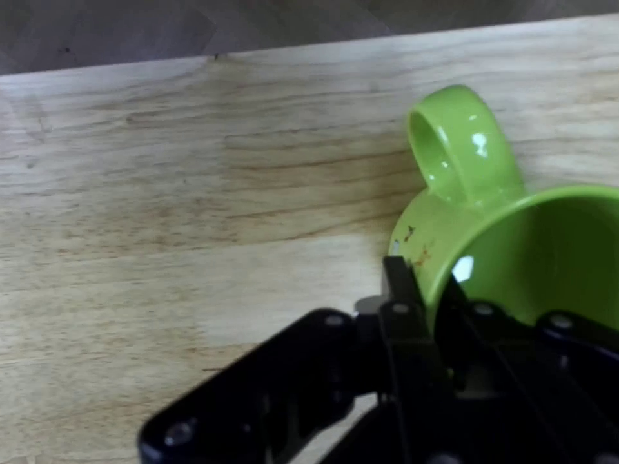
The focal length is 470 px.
[request] how far away is the surface at 396,154 from the loop handle at 485,146
In inches, please. Round it. Reply in plain English.
[reply] The estimated distance from the surface at 396,154 to the loop handle at 485,146 is 3 inches.
[request] Looking at this photo, is the loop handle at 485,146 or the surface at 319,232 farther from where the picture was taken? Reply in plain English.
[reply] Seen from the camera, of the loop handle at 485,146 and the surface at 319,232 the further one is the surface at 319,232.
[request] How far back from the lens is the surface at 183,177? In inches, please. Round it. Reply in plain English.
[reply] Along the camera's viewing axis, the surface at 183,177 is 9 inches out.
[request] What is the true 3D distance from the surface at 11,99 to the surface at 578,24? In inches, please. Round it. Reply in plain English.
[reply] The 3D distance between the surface at 11,99 and the surface at 578,24 comes to 10 inches.
[request] the depth at the surface at 578,24? In inches, please. Round it. Reply in plain English.
[reply] The distance from the camera to the surface at 578,24 comes out to 8 inches.
[request] Depth of the surface at 329,323 from the viewer? In inches, please. Round it. Reply in plain English.
[reply] The surface at 329,323 sits 5 inches from the camera.
[request] From where this photo was taken, how far away is the surface at 11,99? In inches, please. Round it. Reply in plain English.
[reply] Looking through the camera, the surface at 11,99 is about 9 inches away.
